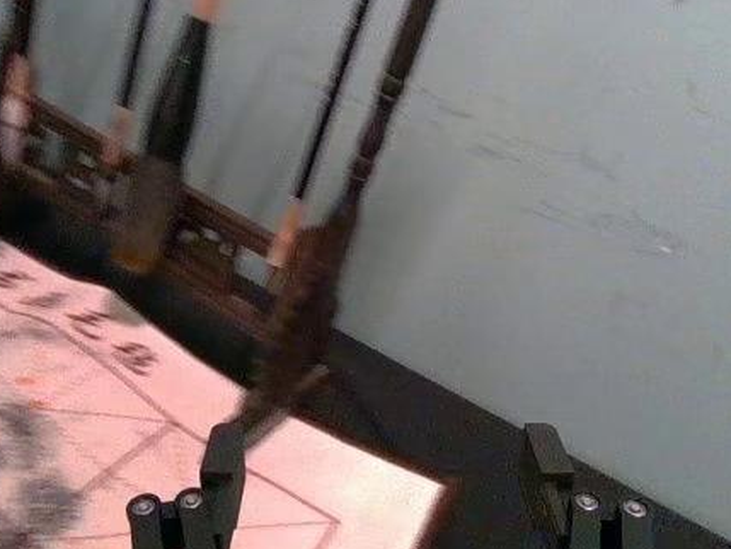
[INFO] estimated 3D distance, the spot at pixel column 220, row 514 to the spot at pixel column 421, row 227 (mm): 323
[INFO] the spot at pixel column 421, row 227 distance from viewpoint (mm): 448
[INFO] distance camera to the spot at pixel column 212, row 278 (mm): 373
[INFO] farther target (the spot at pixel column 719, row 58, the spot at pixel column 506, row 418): spot at pixel column 506, row 418
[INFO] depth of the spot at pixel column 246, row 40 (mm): 461
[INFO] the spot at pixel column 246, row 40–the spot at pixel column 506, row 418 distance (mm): 318
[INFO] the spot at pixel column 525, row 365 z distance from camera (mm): 449
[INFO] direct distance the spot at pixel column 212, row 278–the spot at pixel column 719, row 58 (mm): 303
